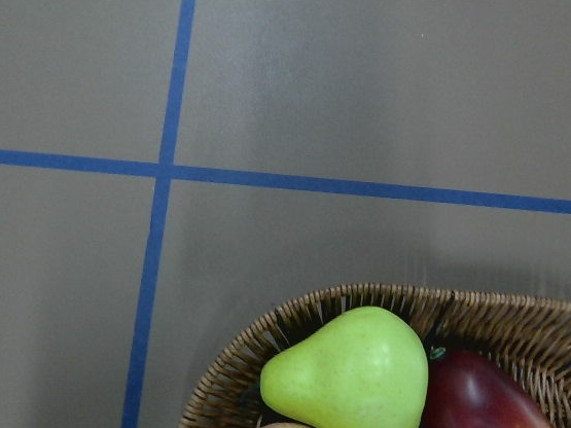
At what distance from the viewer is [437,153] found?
1.078 ft

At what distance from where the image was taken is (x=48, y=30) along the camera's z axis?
0.326m

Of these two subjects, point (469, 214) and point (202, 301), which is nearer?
point (202, 301)

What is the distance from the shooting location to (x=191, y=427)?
25.2 cm

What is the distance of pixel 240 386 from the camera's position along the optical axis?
26.9cm

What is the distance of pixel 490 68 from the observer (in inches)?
13.49

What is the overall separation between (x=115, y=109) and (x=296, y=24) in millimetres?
139

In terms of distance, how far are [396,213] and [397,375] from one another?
12.3cm

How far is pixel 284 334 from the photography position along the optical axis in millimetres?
267

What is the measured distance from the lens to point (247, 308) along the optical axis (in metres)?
0.302

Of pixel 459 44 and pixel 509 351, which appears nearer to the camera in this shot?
pixel 509 351

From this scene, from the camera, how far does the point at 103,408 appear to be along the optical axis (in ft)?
0.936

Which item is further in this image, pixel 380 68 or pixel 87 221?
pixel 380 68

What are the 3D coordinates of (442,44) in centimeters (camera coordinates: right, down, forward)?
(11.3, -12.1, 34.3)

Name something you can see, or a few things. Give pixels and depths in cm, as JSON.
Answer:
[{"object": "basket", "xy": [259, 336], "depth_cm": 26.2}, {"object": "red-yellow mango", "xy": [483, 414], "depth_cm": 23.7}, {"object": "green pear", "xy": [348, 381], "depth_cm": 22.8}]

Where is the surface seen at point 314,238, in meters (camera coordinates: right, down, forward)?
(0.019, 0.016, 0.313)

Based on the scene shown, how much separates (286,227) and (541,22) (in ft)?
0.800

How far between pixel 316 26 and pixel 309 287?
0.604 ft
